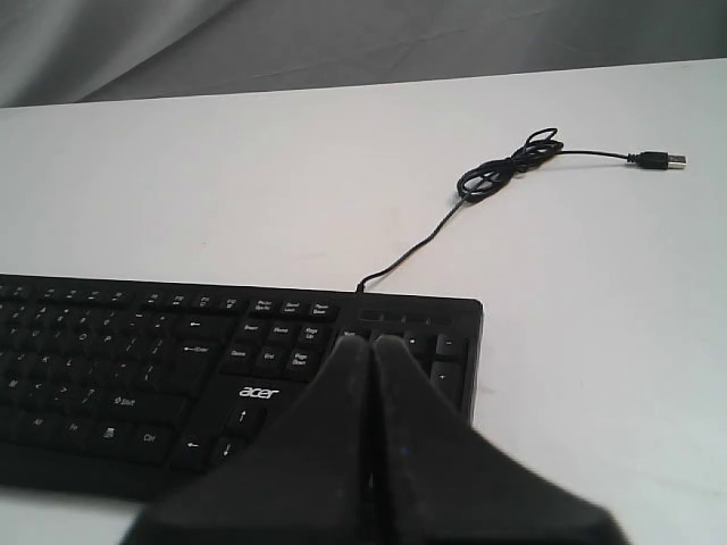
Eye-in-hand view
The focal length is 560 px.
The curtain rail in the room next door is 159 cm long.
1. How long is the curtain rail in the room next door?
159 cm
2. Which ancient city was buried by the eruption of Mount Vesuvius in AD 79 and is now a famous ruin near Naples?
The city was Pompeii.
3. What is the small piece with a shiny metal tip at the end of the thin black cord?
A USB plug
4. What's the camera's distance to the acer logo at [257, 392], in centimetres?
I'd estimate 30.8 cm.
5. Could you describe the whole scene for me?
A black keyboard lies on a white surface, with its partly bundled cable stretching out behind it. Dark gripper fingers reach in from the bottom of the view, and a grey backdrop is visible beyond the surface.
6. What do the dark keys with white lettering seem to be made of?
They seem to be made of black plastic.
